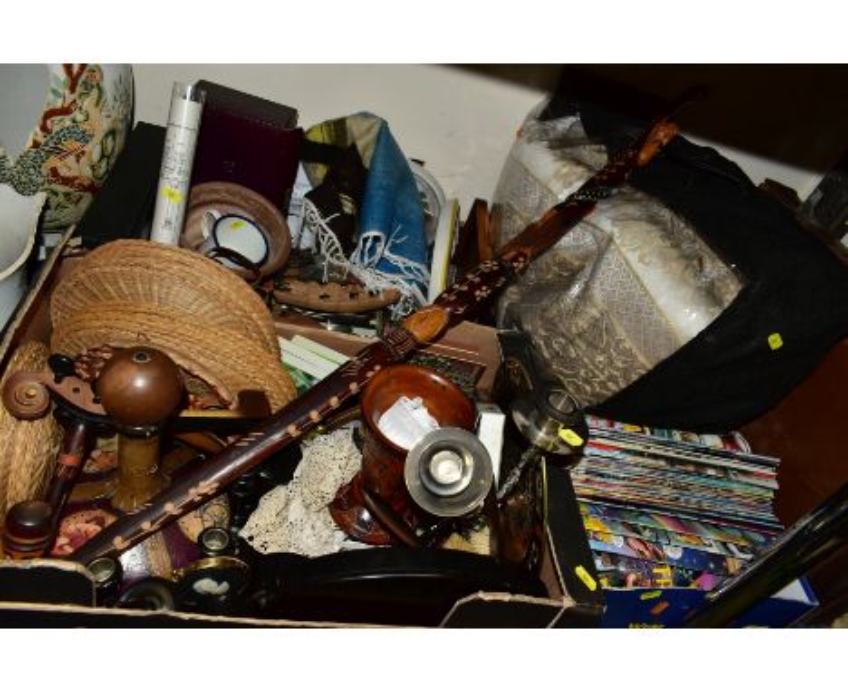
Q1. Pick the nearer of the cylindrical tube at pixel 176,163 and the surface at 357,131.
A1. the cylindrical tube at pixel 176,163

Q2. Pick the nearer of the surface at 716,310 and the surface at 312,211.
A2. the surface at 716,310

Q3. The carved wooden walking stick at pixel 375,357 is how far from the camera in m? Roughly is fine.
A3. 1.3 m

Q4. At what distance from the camera does the clear plastic bag at pixel 602,269 appear in m? Roughly is fine.
A4. 1.4 m

Q5. Let me know whether the surface at 725,417 is farther from the camera than 3 m.
A5. nope

Q6. In the actual world, the clear plastic bag at pixel 602,269 is how far from the cylindrical tube at pixel 176,163 in m? Roughly is fine.
A6. 0.5 m

